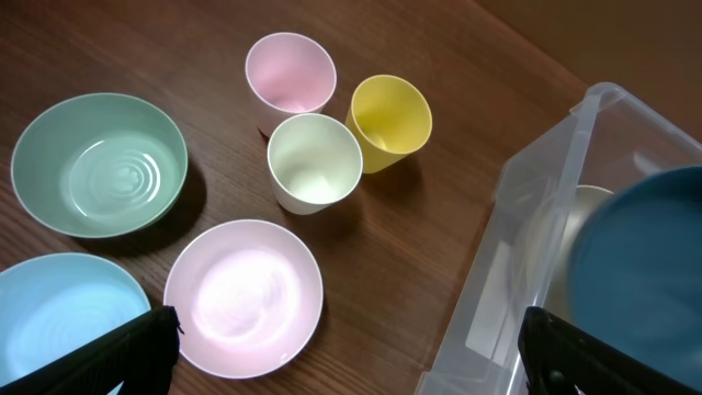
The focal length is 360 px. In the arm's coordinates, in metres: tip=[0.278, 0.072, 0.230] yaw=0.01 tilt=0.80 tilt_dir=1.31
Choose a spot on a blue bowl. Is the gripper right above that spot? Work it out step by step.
Blue bowl: at (71, 295)
Where the gripper would land: (279, 313)
Offset right in the image ~ -0.164 m
Offset up in the image ~ 0.013 m
Image right, in the arm's axes = (cos(yaw), sin(yaw)) = (cos(0.01), sin(0.01)) = (1.000, 0.010)
Image up, in the arm's axes = (-sin(yaw), cos(yaw)) = (-0.010, 1.000)
Move = offset right * image right + offset up * image up = -0.164 * (1.000, 0.010) + 0.013 * (-0.010, 1.000) = (-0.164, 0.011) m
Goal = tip + move = (0.278, 0.072) + (-0.164, 0.011) = (0.114, 0.083) m
Length of the move = sqrt((-0.164)**2 + 0.011**2) = 0.164 m
Lined up (within 0.02 m)? 0.164 >= 0.02, so no
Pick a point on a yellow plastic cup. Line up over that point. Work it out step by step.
Yellow plastic cup: at (388, 119)
Where the gripper would land: (279, 313)
Offset right in the image ~ 0.096 m
Offset up in the image ~ 0.193 m
Image right, in the arm's axes = (cos(yaw), sin(yaw)) = (cos(0.01), sin(0.01)) = (1.000, 0.010)
Image up, in the arm's axes = (-sin(yaw), cos(yaw)) = (-0.010, 1.000)
Move = offset right * image right + offset up * image up = 0.096 * (1.000, 0.010) + 0.193 * (-0.010, 1.000) = (0.094, 0.194) m
Goal = tip + move = (0.278, 0.072) + (0.094, 0.194) = (0.372, 0.266) m
Length of the move = sqrt(0.094**2 + 0.194**2) = 0.216 m
Already lined up (within 0.02 m)? 0.216 >= 0.02, so no
